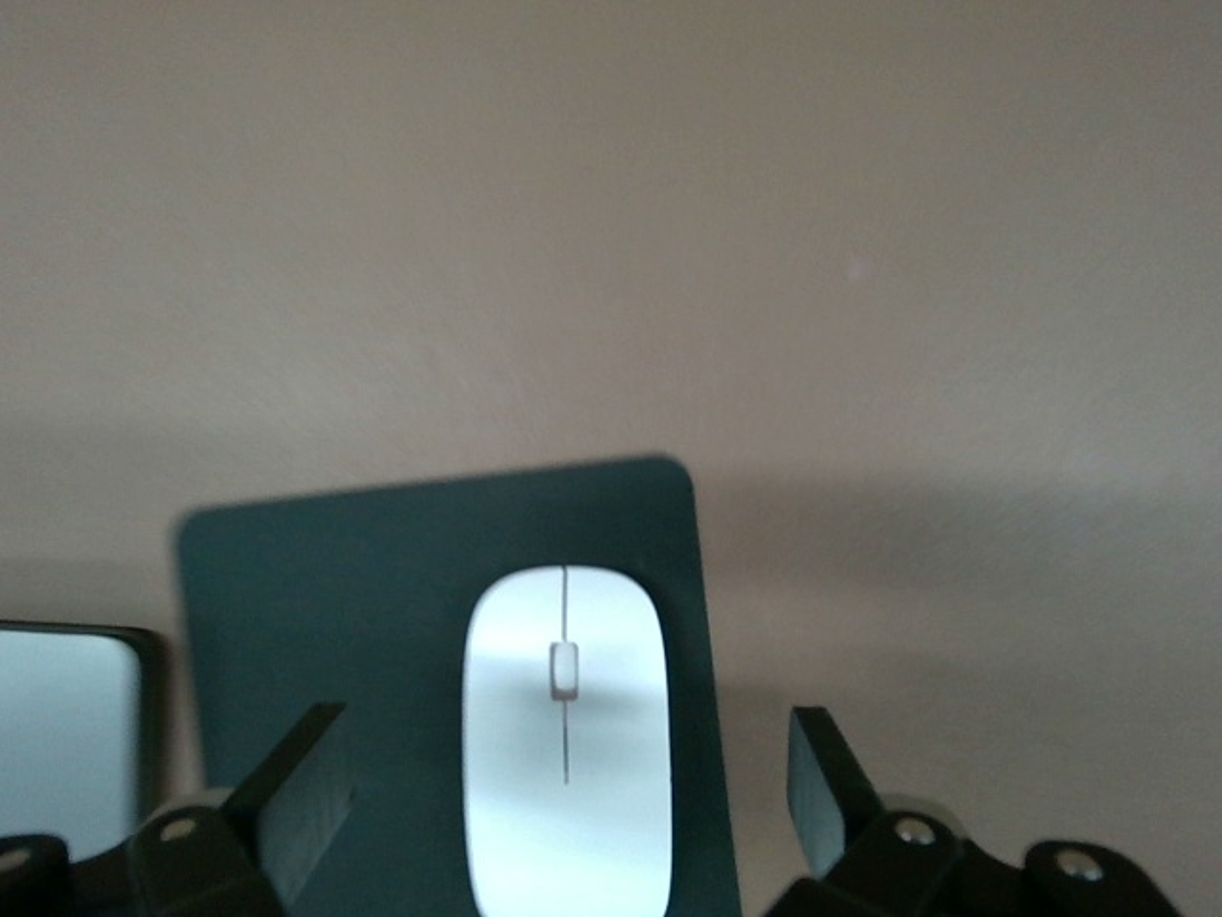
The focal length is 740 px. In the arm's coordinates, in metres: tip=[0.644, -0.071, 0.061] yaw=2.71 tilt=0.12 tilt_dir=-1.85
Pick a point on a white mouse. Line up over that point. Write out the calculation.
White mouse: pixel (568, 736)
Where the gripper would land: (580, 704)
Gap right in the picture ≈ -0.004 m
Gap up in the picture ≈ -0.008 m
Picture right, in the arm's axes = (cos(yaw), sin(yaw)) = (cos(2.71), sin(2.71)) = (-0.908, 0.418)
Picture up, in the arm's axes = (-sin(yaw), cos(yaw)) = (-0.418, -0.908)
Move = gap right × picture right + gap up × picture up = -0.004 × (-0.908, 0.418) + (-0.008) × (-0.418, -0.908) = (0.007, 0.006) m
Goal = tip + move = (0.644, -0.071) + (0.007, 0.006) = (0.651, -0.065) m
Length of the move = √(0.007² + 0.006²) = 0.009 m
Already lined up (within 0.02 m)? 0.009 < 0.02, so yes
